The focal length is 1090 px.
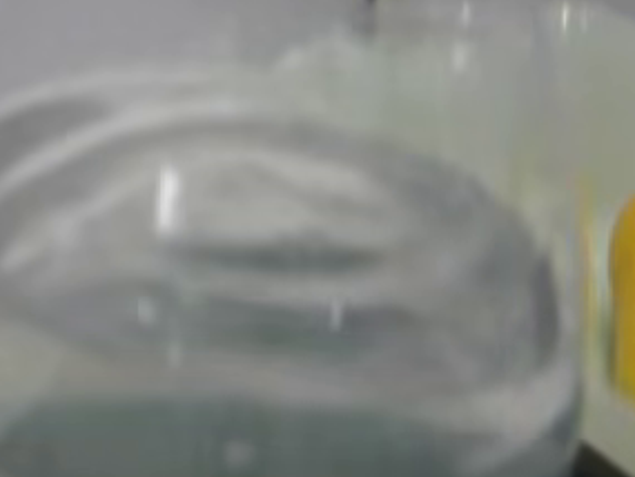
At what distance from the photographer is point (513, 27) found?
34.6cm

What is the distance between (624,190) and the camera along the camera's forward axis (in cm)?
31.7

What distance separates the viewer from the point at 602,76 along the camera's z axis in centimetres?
31.3

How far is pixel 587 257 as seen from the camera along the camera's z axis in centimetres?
30.8
